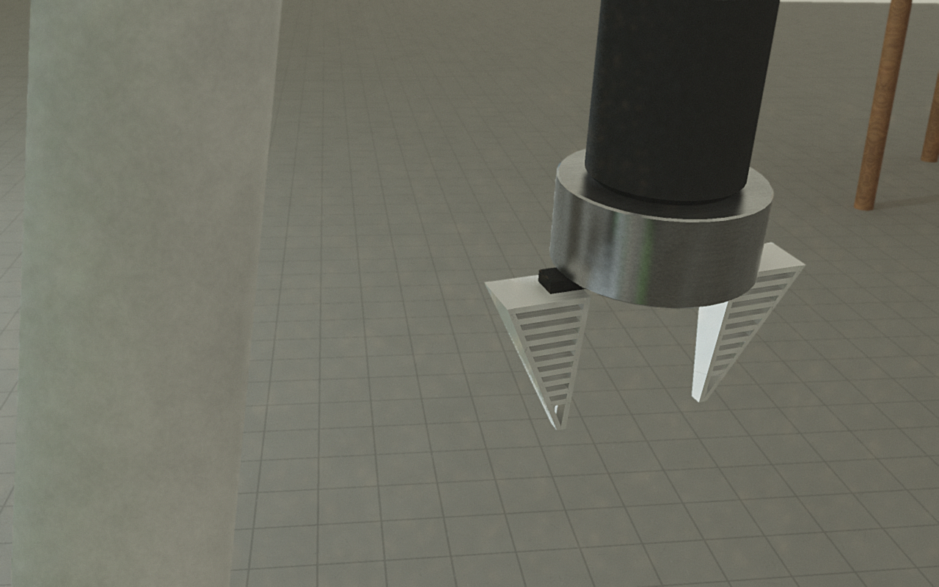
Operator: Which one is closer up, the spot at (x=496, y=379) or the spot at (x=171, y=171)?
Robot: The spot at (x=171, y=171)
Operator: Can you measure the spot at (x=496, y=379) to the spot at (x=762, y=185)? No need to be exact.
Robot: Roughly 22 in
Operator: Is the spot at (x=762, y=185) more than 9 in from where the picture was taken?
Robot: Yes
